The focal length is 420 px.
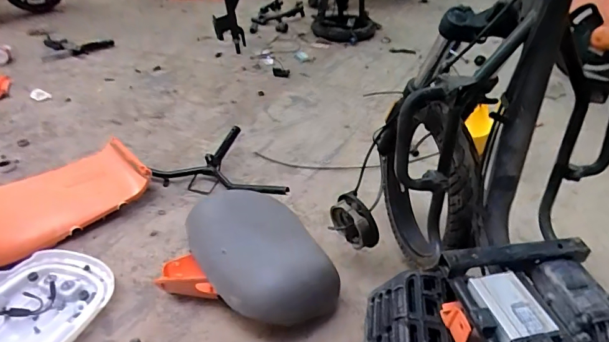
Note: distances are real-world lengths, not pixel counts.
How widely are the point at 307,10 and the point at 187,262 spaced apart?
1.839 m

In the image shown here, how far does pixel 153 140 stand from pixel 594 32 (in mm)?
1742

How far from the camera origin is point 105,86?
4.926 ft

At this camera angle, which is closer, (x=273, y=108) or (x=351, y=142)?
(x=351, y=142)

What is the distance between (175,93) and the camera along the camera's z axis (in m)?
1.473

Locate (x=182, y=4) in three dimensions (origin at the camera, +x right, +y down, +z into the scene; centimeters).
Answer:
(-56.8, -77.6, 194.1)

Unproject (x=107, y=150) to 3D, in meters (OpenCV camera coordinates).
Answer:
(-0.545, -0.058, 1.157)

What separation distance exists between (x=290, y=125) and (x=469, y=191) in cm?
84.9

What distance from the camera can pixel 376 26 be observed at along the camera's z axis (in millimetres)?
2172

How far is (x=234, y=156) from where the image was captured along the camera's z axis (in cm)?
127.9

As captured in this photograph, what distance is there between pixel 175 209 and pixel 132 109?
0.522 meters

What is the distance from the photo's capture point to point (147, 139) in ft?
4.369

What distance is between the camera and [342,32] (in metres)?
1.985

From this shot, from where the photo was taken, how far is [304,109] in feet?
5.112

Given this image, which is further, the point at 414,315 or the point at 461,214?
the point at 461,214

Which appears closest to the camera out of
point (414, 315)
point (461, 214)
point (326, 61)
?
point (414, 315)

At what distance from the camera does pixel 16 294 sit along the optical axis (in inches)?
33.10

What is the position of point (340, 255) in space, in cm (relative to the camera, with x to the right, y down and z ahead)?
(8.8, 20.5, 100.7)

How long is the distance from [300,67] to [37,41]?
1.136 metres

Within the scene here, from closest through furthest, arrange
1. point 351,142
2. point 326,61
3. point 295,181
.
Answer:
point 295,181 → point 351,142 → point 326,61

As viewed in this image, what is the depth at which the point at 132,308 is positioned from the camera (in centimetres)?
85.9

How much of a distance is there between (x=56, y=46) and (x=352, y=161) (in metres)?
1.355

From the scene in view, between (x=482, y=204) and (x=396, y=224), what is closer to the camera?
(x=482, y=204)
